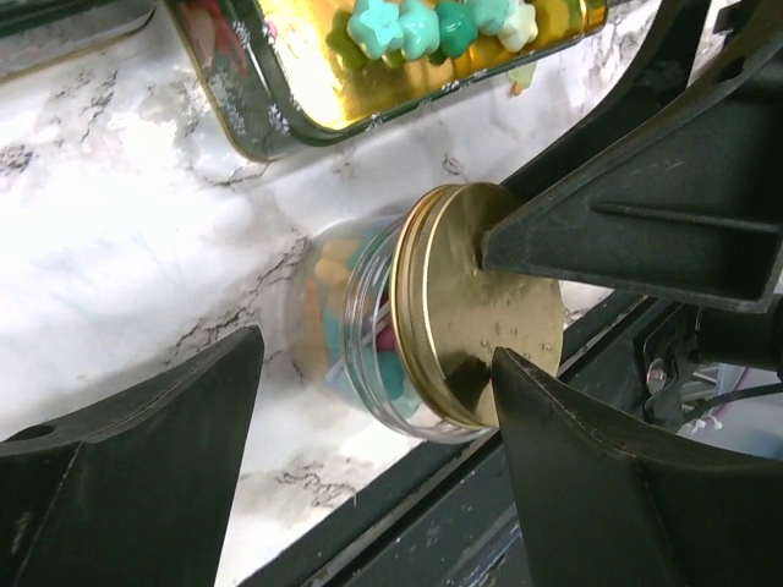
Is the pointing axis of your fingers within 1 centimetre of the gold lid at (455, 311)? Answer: no
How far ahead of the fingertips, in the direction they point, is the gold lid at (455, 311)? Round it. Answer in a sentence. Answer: It's 1 centimetre.
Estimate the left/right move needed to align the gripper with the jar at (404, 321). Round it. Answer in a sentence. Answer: It's 1 centimetre right.
